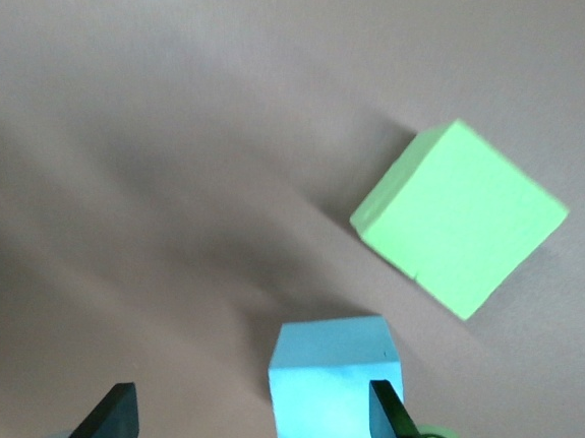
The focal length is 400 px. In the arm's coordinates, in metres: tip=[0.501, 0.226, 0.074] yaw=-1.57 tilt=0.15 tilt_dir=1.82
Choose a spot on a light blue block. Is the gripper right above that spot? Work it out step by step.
Light blue block: at (326, 362)
Spot straight below the gripper: (271, 346)
Gap right in the image ≈ 0.029 m
Gap up in the image ≈ 0.001 m
Image right, in the arm's axes = (cos(yaw), sin(yaw)) = (cos(-1.57), sin(-1.57)) = (0.001, -1.000)
Image up, in the arm's axes = (-sin(yaw), cos(yaw)) = (1.000, 0.001)
Move = gap right · image right + gap up · image up = 0.029 · (0.001, -1.000) + 0.001 · (1.000, 0.001) = (0.001, -0.029) m
New position = tip + move = (0.501, 0.226) + (0.001, -0.029) = (0.502, 0.197) m
Length of the move = √(0.001² + (-0.029)²) = 0.029 m
Lined up (within 0.02 m)? 0.029 ≥ 0.02, so no
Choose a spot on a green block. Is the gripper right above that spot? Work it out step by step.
Green block: at (455, 214)
Spot straight below the gripper: (271, 346)
Gap right in the image ≈ 0.082 m
Gap up in the image ≈ 0.071 m
Image right, in the arm's axes = (cos(yaw), sin(yaw)) = (cos(-1.57), sin(-1.57)) = (0.001, -1.000)
Image up, in the arm's axes = (-sin(yaw), cos(yaw)) = (1.000, 0.001)
Move = gap right · image right + gap up · image up = 0.082 · (0.001, -1.000) + 0.071 · (1.000, 0.001) = (0.071, -0.082) m
New position = tip + move = (0.501, 0.226) + (0.071, -0.082) = (0.572, 0.144) m
Length of the move = √(0.071² + (-0.082)²) = 0.108 m
Lined up (within 0.02 m)? 0.108 ≥ 0.02, so no
